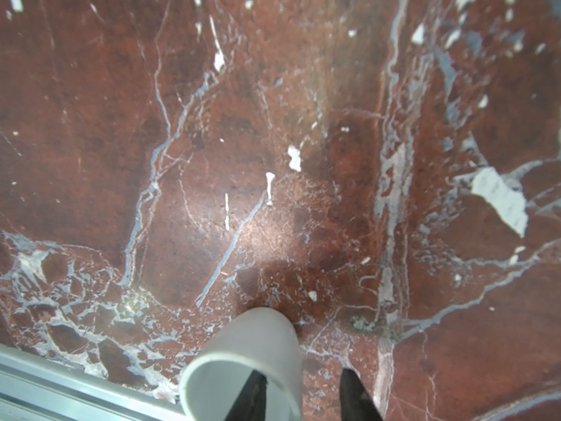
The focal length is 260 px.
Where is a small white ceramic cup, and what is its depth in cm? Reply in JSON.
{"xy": [256, 343], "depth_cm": 9.7}
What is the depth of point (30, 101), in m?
0.11
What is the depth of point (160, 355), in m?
0.15
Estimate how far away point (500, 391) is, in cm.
11.5
